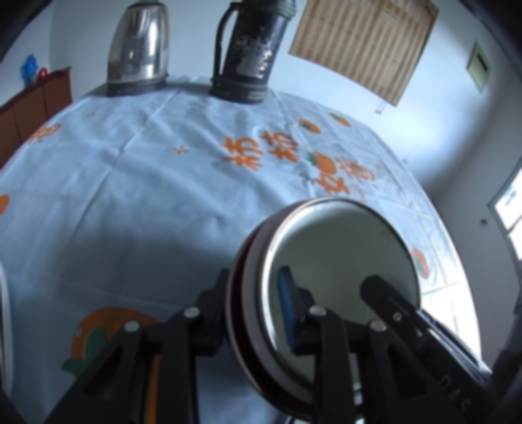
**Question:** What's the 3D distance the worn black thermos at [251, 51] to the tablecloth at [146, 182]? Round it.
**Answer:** around 0.33 m

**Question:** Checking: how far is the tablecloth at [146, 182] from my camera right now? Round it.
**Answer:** around 0.18 m

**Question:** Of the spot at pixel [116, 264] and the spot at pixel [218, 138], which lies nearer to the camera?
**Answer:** the spot at pixel [116, 264]

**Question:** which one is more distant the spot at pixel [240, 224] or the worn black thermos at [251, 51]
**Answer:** the worn black thermos at [251, 51]

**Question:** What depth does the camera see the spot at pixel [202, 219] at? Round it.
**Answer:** around 0.17 m

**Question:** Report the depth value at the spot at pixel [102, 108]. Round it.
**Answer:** around 0.27 m

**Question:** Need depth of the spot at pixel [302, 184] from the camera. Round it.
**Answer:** around 0.25 m

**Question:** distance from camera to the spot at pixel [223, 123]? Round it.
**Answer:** around 0.30 m

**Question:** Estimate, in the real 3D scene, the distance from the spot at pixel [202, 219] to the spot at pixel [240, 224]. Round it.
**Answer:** around 0.03 m

